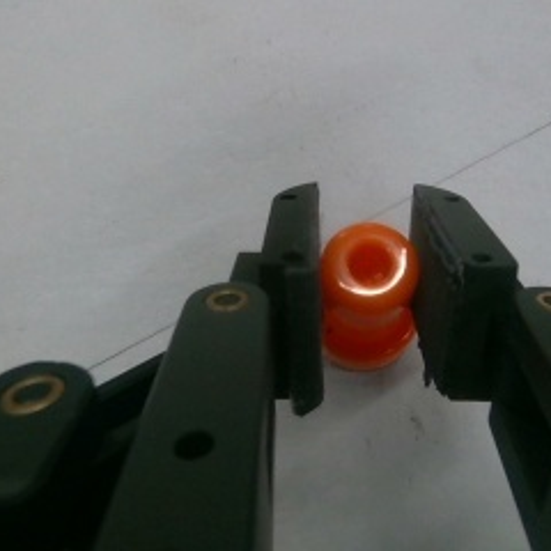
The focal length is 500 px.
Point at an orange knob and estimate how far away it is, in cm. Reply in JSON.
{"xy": [368, 260], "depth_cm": 10.4}
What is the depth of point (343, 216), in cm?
13.0
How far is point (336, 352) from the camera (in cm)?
10.7
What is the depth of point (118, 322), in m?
0.120
